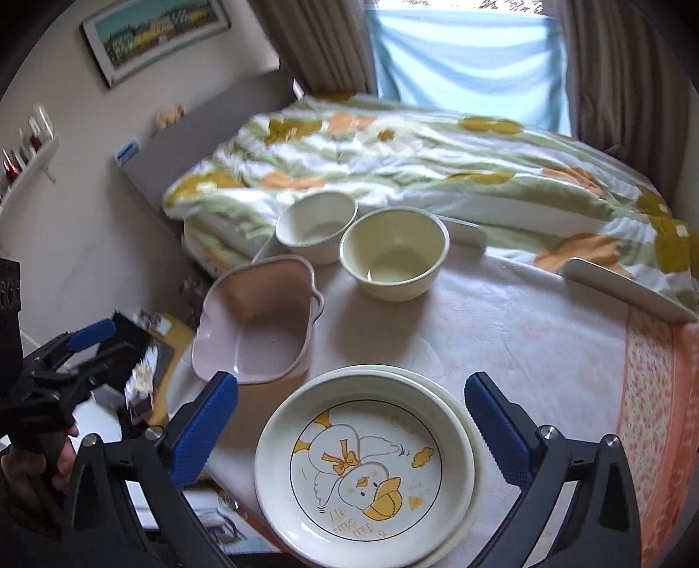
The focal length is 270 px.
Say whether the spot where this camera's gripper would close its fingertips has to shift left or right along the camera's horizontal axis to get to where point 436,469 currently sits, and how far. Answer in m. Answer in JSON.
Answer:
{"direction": "right", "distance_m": 0.068}

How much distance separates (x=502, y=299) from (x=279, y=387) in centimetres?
25.2

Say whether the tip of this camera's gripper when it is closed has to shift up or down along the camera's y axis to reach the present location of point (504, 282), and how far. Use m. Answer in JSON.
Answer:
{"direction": "up", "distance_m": 0.053}

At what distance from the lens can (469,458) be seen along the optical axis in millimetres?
160

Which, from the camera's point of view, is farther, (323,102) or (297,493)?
(323,102)

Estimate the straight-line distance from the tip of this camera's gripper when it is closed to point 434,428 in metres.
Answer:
0.109

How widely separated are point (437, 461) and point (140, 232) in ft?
3.962

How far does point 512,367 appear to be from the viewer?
8.21 inches

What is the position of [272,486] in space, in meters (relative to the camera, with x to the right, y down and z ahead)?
(-0.066, 0.163, 0.185)

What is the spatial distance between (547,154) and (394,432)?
920mm

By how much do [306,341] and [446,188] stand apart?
0.509 metres

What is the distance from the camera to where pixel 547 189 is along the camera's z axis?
1.446ft

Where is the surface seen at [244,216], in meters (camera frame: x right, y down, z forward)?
(-0.253, -0.196, 0.598)

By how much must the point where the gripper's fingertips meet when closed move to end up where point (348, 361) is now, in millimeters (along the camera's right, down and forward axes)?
(-2, 27, 137)

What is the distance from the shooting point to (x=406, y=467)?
0.604 ft

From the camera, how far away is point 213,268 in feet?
2.214

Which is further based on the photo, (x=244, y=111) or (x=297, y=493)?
(x=244, y=111)

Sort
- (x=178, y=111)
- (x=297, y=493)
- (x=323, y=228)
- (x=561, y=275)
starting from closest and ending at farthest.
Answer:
1. (x=297, y=493)
2. (x=561, y=275)
3. (x=323, y=228)
4. (x=178, y=111)

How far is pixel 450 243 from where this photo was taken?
0.982 feet

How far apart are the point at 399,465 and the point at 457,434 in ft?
0.180

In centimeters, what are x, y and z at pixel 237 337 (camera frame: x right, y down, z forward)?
(-14.0, 4.9, 31.8)

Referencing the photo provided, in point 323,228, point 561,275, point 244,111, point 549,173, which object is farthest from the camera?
point 244,111

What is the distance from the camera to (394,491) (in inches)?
6.96

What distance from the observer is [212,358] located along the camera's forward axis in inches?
10.35

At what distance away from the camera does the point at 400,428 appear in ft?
0.657

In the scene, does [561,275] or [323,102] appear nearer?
[561,275]

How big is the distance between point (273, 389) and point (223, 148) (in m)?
1.055
